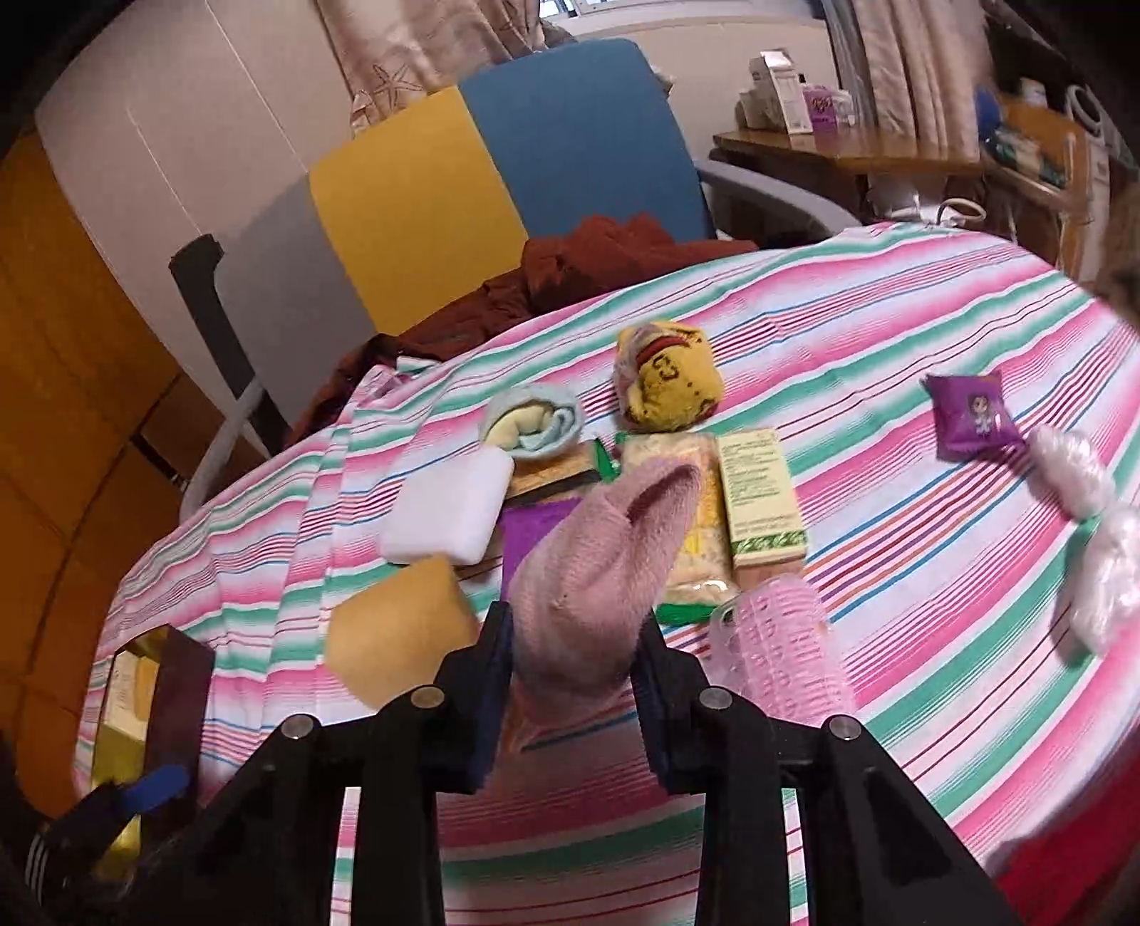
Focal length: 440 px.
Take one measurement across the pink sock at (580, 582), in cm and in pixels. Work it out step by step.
True span ≈ 3.3 cm
Endpoints: (524, 559), (650, 611)
Apparent span = √((650 - 524)² + (611 - 559)²) = 136 px
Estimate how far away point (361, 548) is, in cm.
27.4
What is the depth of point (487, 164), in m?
0.64
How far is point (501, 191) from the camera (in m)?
0.68
